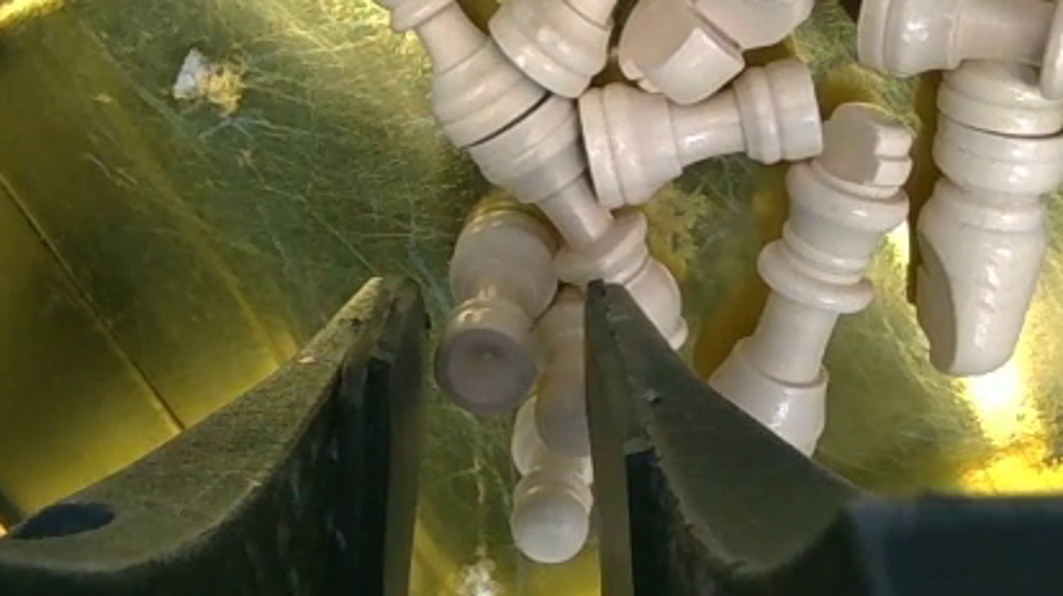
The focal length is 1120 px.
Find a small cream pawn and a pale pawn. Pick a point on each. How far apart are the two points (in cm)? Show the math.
Small cream pawn: pixel (848, 183), depth ≈ 14.9 cm
Pale pawn: pixel (650, 137), depth ≈ 14.9 cm
Difference across the image ≈ 2.7 cm
Depth difference = 14.9 - 14.9 = 0.0 cm
Total distance = √(difference across the image² + depth difference²) = √(2.7² + 0.0²) = 2.7 cm
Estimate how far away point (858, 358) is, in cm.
17.5
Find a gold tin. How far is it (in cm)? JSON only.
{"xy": [47, 201], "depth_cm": 17.9}
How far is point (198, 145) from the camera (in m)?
0.173
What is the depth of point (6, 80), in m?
0.171
